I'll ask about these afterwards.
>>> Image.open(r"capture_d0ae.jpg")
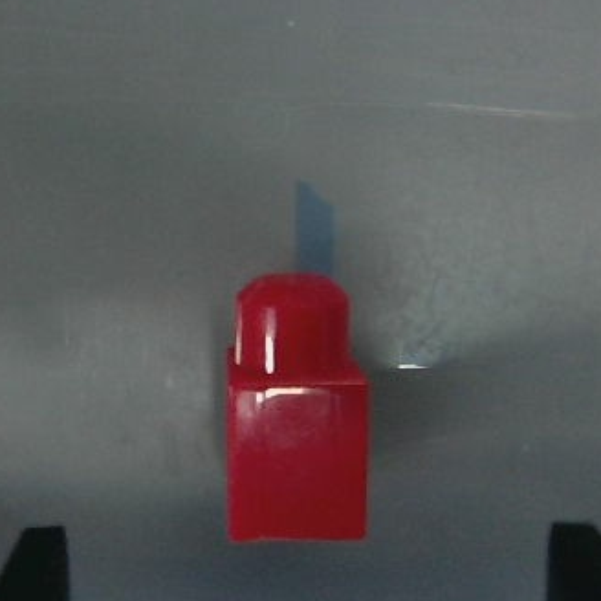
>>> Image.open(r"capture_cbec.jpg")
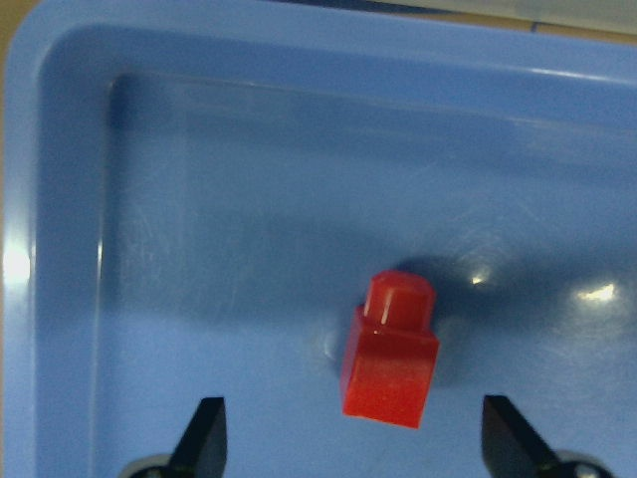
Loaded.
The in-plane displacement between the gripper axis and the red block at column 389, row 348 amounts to 0.014m right and 0.013m up.
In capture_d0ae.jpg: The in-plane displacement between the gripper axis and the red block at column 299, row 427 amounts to 0.001m left and 0.013m up.
